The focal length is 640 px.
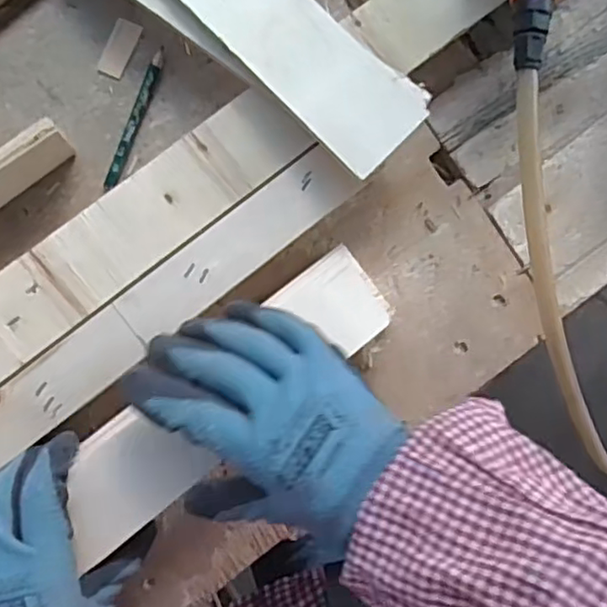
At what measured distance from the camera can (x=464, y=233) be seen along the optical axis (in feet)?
1.421

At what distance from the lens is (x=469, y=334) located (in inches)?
17.29

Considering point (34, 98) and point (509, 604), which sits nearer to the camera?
point (509, 604)

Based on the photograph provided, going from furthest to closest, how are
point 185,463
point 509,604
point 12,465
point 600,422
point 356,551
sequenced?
point 600,422, point 185,463, point 12,465, point 356,551, point 509,604

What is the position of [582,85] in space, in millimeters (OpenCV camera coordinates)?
(194, -152, 438)

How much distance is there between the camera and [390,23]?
384 millimetres

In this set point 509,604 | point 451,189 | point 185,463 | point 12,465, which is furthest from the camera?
point 451,189

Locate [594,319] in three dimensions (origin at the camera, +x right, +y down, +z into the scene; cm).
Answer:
(48.6, 2.5, 108.6)

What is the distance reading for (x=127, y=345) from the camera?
0.370m

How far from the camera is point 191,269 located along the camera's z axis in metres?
0.373

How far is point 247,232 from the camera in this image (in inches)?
14.81

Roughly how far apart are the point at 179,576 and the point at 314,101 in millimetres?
306

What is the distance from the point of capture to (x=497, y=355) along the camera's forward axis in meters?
0.443

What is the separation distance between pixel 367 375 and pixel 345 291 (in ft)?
0.220

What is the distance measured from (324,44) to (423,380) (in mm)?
224

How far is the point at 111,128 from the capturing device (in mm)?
390

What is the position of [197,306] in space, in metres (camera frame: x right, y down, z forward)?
(-0.063, 0.002, 0.374)

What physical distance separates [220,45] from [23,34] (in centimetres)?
13.0

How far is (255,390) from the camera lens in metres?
0.317

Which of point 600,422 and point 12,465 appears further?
point 600,422

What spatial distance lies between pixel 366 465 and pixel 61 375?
0.593 ft

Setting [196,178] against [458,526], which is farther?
[196,178]

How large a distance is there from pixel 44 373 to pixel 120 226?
9.4 centimetres
